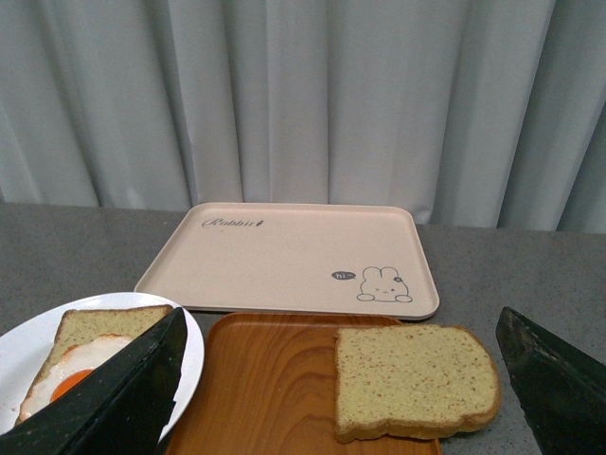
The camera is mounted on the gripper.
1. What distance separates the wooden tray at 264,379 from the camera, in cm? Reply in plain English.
In camera coordinates, the wooden tray at 264,379 has a depth of 36.9 centimetres.
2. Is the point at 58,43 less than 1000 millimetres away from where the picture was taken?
yes
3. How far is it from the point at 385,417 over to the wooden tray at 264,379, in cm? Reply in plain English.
The 3D distance between the point at 385,417 and the wooden tray at 264,379 comes to 12.2 centimetres.
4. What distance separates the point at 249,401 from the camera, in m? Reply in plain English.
Measured from the camera, the point at 249,401 is 0.349 metres away.
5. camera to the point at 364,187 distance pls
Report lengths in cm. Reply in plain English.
The estimated depth of the point at 364,187 from the camera is 63.3 centimetres.
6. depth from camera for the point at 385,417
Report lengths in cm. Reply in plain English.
The point at 385,417 is at a depth of 30.9 centimetres.
